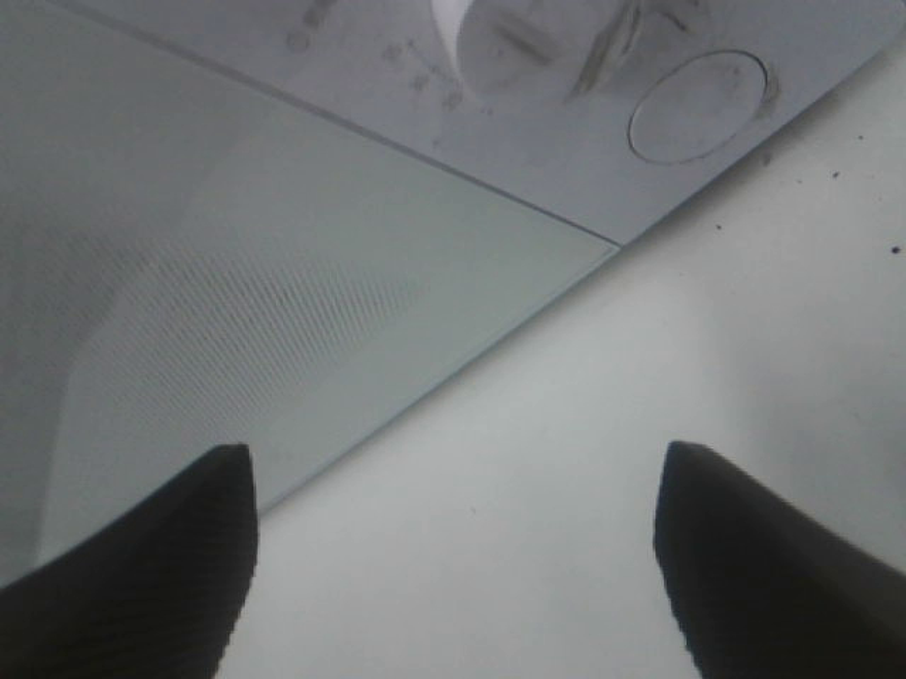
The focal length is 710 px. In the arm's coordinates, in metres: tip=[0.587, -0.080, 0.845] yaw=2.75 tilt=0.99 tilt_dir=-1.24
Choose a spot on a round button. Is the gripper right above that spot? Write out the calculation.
Round button: pixel (700, 106)
Spot straight below the gripper: (730, 513)
Offset right in the picture ~ 0.024 m, after correcting for the viewing angle (in raw pixels, the point is left of the landing spot)
Offset up in the picture ~ 0.096 m
Picture right, in the arm's axes = (cos(yaw), sin(yaw)) = (cos(2.75), sin(2.75)) = (-0.924, 0.382)
Picture up, in the arm's axes = (-sin(yaw), cos(yaw)) = (-0.382, -0.924)
Move = offset right * picture right + offset up * picture up = 0.024 * (-0.924, 0.382) + 0.096 * (-0.382, -0.924) = (-0.059, -0.080) m
Target = tip + move = (0.587, -0.080) + (-0.059, -0.080) = (0.528, -0.160) m
Distance to move = sqrt((-0.059)**2 + (-0.080)**2) = 0.099 m
Lined up (within 0.02 m)? 0.099 >= 0.02, so no
